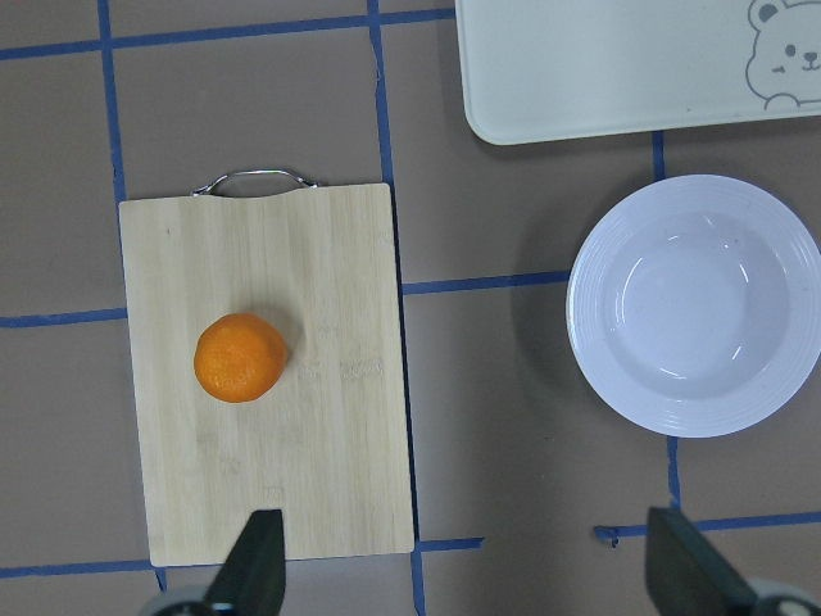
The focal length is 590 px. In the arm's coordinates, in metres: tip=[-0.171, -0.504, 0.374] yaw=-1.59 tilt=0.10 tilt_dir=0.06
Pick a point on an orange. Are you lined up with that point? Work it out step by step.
Orange: pixel (240, 356)
Where the gripper would land: (434, 367)
Gap right in the image ≈ -0.152 m
Gap up in the image ≈ 0.020 m
Image right, in the arm's axes = (cos(yaw), sin(yaw)) = (cos(-1.59), sin(-1.59)) = (-0.019, -1.000)
Image up, in the arm's axes = (-sin(yaw), cos(yaw)) = (1.000, -0.019)
Move = gap right × image right + gap up × image up = -0.152 × (-0.019, -1.000) + 0.020 × (1.000, -0.019) = (0.023, 0.152) m
Target = tip + move = (-0.171, -0.504) + (0.023, 0.152) = (-0.148, -0.352) m
Distance to move = √(0.023² + 0.152²) = 0.154 m
Lined up (within 0.02 m)? 0.154 ≥ 0.02, so no
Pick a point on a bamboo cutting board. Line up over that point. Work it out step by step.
Bamboo cutting board: pixel (314, 449)
Where the gripper would land: (434, 367)
Gap right in the image ≈ -0.111 m
Gap up in the image ≈ -0.072 m
Image right, in the arm's axes = (cos(yaw), sin(yaw)) = (cos(-1.59), sin(-1.59)) = (-0.019, -1.000)
Image up, in the arm's axes = (-sin(yaw), cos(yaw)) = (1.000, -0.019)
Move = gap right × image right + gap up × image up = -0.111 × (-0.019, -1.000) + (-0.072) × (1.000, -0.019) = (-0.070, 0.112) m
Target = tip + move = (-0.171, -0.504) + (-0.070, 0.112) = (-0.241, -0.392) m
Distance to move = √((-0.070)² + 0.112²) = 0.132 m
Lined up to begin with (within 0.02 m)? 0.132 ≥ 0.02, so no
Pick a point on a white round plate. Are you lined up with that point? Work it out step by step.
White round plate: pixel (694, 291)
Where the gripper would land: (434, 367)
Gap right in the image ≈ 0.233 m
Gap up in the image ≈ 0.063 m
Image right, in the arm's axes = (cos(yaw), sin(yaw)) = (cos(-1.59), sin(-1.59)) = (-0.019, -1.000)
Image up, in the arm's axes = (-sin(yaw), cos(yaw)) = (1.000, -0.019)
Move = gap right × image right + gap up × image up = 0.233 × (-0.019, -1.000) + 0.063 × (1.000, -0.019) = (0.059, -0.234) m
Target = tip + move = (-0.171, -0.504) + (0.059, -0.234) = (-0.112, -0.738) m
Distance to move = √(0.059² + (-0.234)²) = 0.241 m
Lined up (within 0.02 m)? 0.241 ≥ 0.02, so no
